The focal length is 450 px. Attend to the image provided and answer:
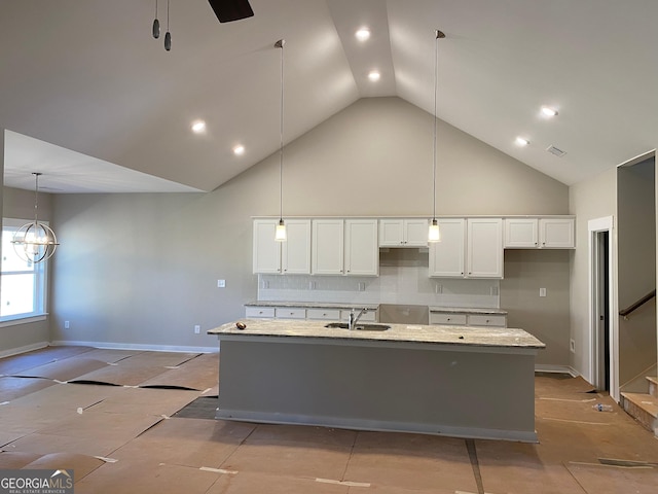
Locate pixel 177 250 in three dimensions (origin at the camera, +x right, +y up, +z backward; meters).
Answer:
(-2.46, -0.06, -7.24)

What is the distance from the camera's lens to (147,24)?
10.9 ft

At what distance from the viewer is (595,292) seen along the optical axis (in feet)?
17.5

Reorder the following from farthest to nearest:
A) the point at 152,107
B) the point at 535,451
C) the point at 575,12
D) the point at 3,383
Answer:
the point at 3,383 → the point at 152,107 → the point at 535,451 → the point at 575,12

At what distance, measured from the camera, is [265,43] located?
14.1 feet

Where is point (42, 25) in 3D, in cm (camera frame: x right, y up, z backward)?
(-184, 142, -287)

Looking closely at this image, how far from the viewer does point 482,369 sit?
3.82 m

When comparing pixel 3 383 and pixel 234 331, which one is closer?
pixel 234 331

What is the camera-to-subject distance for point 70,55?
10.5 ft

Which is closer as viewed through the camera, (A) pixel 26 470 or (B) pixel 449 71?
(A) pixel 26 470

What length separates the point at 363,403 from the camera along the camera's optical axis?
4.02 m

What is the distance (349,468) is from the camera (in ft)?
10.8

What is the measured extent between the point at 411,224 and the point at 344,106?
210 cm

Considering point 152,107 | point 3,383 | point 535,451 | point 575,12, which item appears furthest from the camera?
point 3,383

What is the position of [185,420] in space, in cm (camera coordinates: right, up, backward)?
(-136, -165, -425)

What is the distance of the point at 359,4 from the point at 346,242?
3126 millimetres

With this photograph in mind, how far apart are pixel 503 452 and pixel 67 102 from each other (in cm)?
451

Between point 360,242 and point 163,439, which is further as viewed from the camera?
point 360,242

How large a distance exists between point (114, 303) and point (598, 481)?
22.7 ft

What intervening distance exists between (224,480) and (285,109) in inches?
172

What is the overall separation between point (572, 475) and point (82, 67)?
4695 mm

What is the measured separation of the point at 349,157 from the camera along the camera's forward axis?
677cm

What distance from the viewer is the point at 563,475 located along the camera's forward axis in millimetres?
3219
